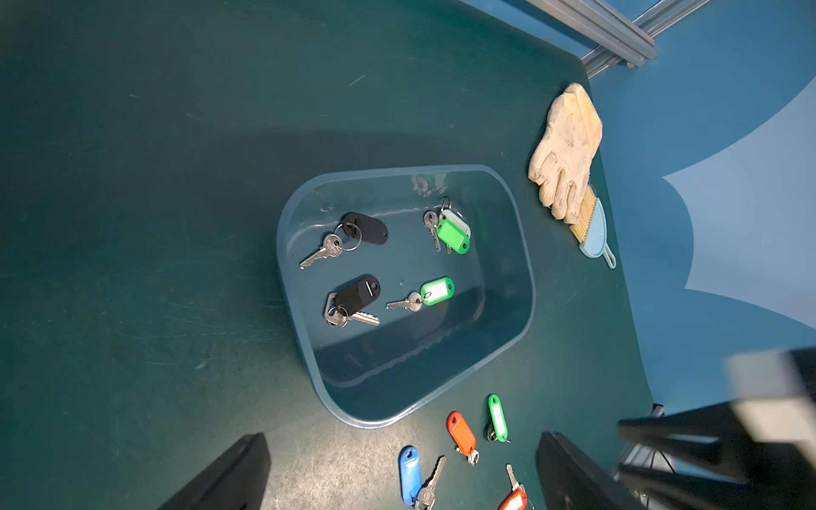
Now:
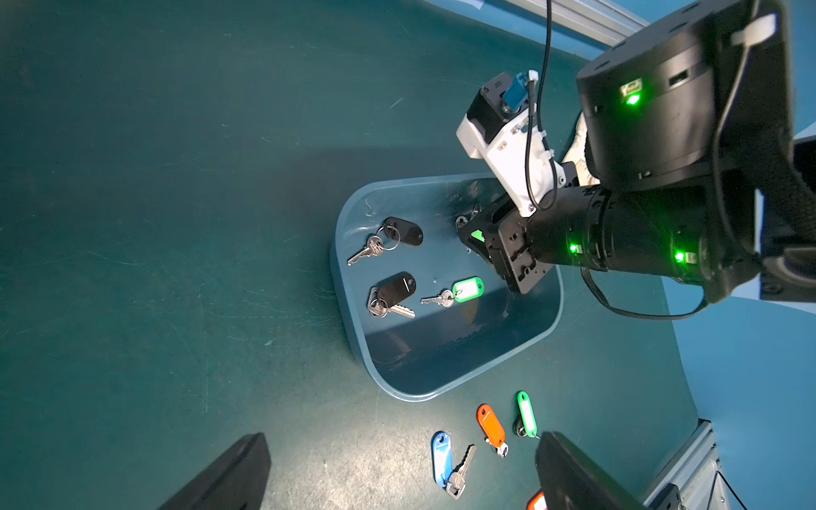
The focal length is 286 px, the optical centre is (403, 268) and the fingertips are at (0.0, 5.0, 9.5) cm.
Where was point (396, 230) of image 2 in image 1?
[357, 227]
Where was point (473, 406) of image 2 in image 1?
[443, 415]
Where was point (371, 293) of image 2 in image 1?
[329, 300]
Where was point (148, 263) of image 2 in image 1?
[24, 274]
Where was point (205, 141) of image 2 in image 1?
[107, 116]
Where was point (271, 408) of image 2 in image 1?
[205, 443]
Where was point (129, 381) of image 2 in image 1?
[0, 430]
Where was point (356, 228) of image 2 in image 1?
[309, 226]
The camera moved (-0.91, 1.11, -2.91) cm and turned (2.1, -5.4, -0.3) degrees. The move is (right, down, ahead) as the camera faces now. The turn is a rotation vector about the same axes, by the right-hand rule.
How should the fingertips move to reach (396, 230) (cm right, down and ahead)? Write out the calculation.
Match in image 1: (357, 227)
Lens distortion: small
With the camera's turn undone = (357, 227) rotated by (-2.1, 5.4, 0.3) degrees = (385, 238)
Disparity in x = 385 - 396 = -11 px
Pixels from centre = 385 - 403 = -18 px
Depth = (focal length · move right - pixels from centre · move ahead) / disparity = (286 · (-0.91) - (-18) · (-2.91)) / (-11) = (-260.26 - 52.38) / (-11) = -312.64 / (-11) = 28.4 cm
Right of the camera ≈ -0.7 cm
Down from the camera ≈ -3.5 cm
From the fingertips = (right, down, depth) - fingertips = (-0.7, -3.5, 28.4) - (0.0, 5.0, 9.5) = (-0.7, -8.5, 18.9) cm
Would closing now pinch that exact spot? no
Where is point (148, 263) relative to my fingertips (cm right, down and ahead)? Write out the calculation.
Match in image 1: (24, 274)
Lens distortion: small
With the camera's turn undone = (24, 274) rotated by (-2.1, 5.4, 0.3) degrees = (90, 282)
Disparity in x = 90 - 148 = -58 px
Pixels from centre = 90 - 403 = -313 px
Depth = (focal length · move right - pixels from centre · move ahead) / disparity = (286 · (-0.91) - (-313) · (-2.91)) / (-58) = (-260.26 - 910.83) / (-58) = -1171.09 / (-58) = 20.2 cm
Right of the camera = (x - centre x) · depth / focal length = (148 - 403) · 20.2 / 286 = -18.0 cm
Down from the camera = (y - centre y) · depth / focal length = (263 - 268) · 20.2 / 286 = -0.4 cm
From the fingertips = (right, down, depth) - fingertips = (-18.0, -0.4, 20.2) - (0.0, 5.0, 9.5) = (-18.0, -5.4, 10.7) cm
Would closing now pinch that exact spot? no
